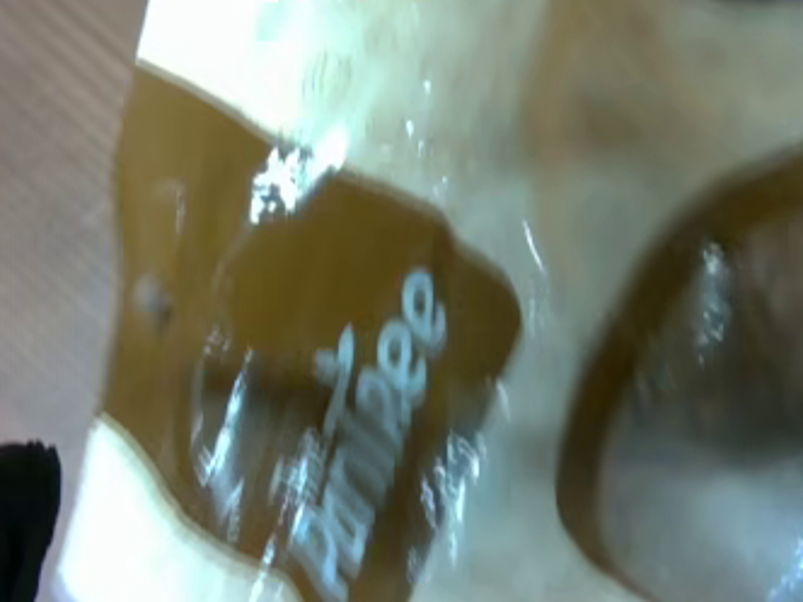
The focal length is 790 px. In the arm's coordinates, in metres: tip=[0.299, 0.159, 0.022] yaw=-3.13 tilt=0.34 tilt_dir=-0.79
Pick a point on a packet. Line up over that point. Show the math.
Packet: at (383, 255)
Going straight down, the gripper lands at: (467, 398)
Gap right in the image ≈ -0.013 m
Gap up in the image ≈ 0.022 m
Image right, in the arm's axes = (cos(yaw), sin(yaw)) = (cos(-3.13), sin(-3.13)) = (-1.000, -0.012)
Image up, in the arm's axes = (-sin(yaw), cos(yaw)) = (0.012, -1.000)
Move = gap right · image right + gap up · image up = -0.013 · (-1.000, -0.012) + 0.022 · (0.012, -1.000) = (0.013, -0.022) m
Target = tip + move = (0.299, 0.159) + (0.013, -0.022) = (0.312, 0.137) m
Distance to move = √(0.013² + (-0.022)²) = 0.026 m
Lined up before moving (within 0.02 m)? 0.026 ≥ 0.02, so no
